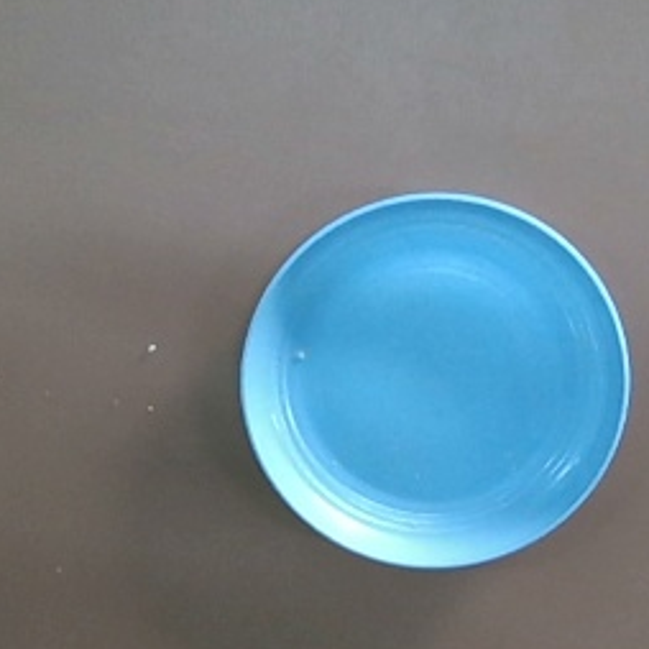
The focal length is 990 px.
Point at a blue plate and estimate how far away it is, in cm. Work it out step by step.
Pixel: (433, 348)
Endpoints: (300, 515), (570, 246)
Apparent size = √((570 − 300)² + (515 − 246)²) = 381 px
Physical size ≈ 19.6 cm
Distance = focal length × physical size / apparent size = 990 × 19.6 / 381 = 50.9 cm
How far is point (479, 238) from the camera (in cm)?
50.1
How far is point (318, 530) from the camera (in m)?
0.528
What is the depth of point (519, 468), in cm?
53.3
